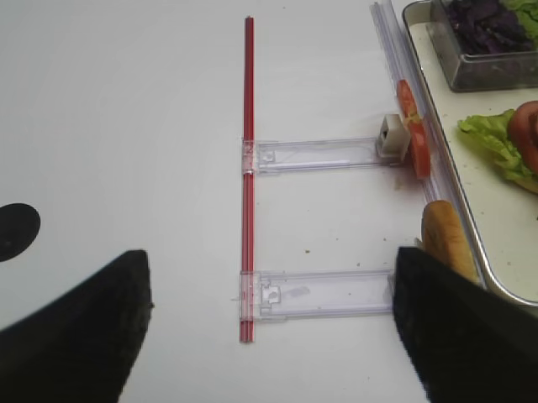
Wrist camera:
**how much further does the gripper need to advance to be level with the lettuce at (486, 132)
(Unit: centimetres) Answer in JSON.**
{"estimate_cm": 27.2}

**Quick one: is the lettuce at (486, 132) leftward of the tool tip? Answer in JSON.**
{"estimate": false}

